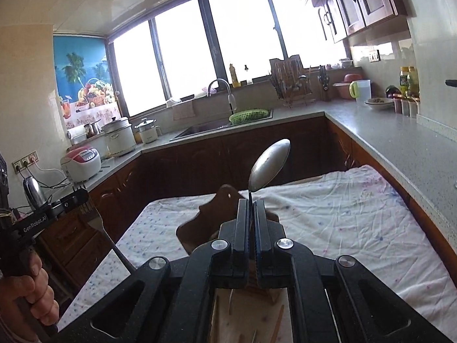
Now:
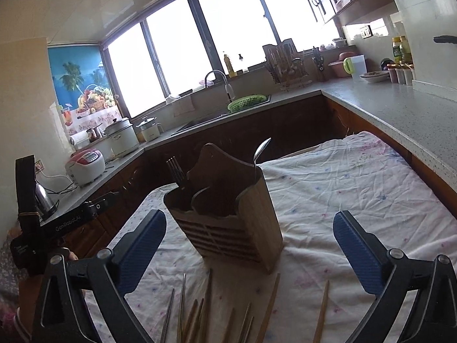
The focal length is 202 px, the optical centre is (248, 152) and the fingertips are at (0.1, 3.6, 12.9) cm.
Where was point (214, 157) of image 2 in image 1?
[230, 197]
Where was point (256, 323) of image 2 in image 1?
out of view
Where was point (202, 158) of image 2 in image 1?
[219, 198]
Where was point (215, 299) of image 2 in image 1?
[223, 325]
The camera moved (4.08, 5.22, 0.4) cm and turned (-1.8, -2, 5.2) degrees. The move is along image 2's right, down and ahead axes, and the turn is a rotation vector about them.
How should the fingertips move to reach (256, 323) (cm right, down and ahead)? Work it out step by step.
Same point in image 1: out of view, so can't triangulate
Depth ≈ 18.2 cm
Right of the camera ≈ 1.1 cm
Down from the camera ≈ 21.1 cm
Offset = (right, down, depth) − fingertips = (1.1, 21.1, 18.2) − (0.1, 3.6, 12.9) = (1.0, 17.5, 5.3) cm
If I closed now, would that point be between the fingertips? no
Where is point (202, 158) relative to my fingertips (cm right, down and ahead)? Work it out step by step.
Same point in image 1: (219, 198)
Lens distortion: small
Without the rotation = (219, 198) rotated by (1.8, 2, -5.2) degrees = (230, 193)
Parallax in y = 193 − 158 = 35 px
Pixels from centre = 193 − 152 = 41 px
Depth = (focal length × move down − pixels from centre × move ahead) / parallax = (202 × 5.22 − 41 × 0.4) / 35 = (1054.44 − 16.4) / 35 = 1038.04 / 35 = 29.7 cm
Right of the camera ≈ -6.9 cm
Down from the camera ≈ 1.0 cm
Offset = (right, down, depth) − fingertips = (-6.9, 1.0, 29.7) − (0.1, 3.6, 12.9) = (-7.0, -2.6, 16.8) cm
If I closed now, would that point be between the fingertips? no
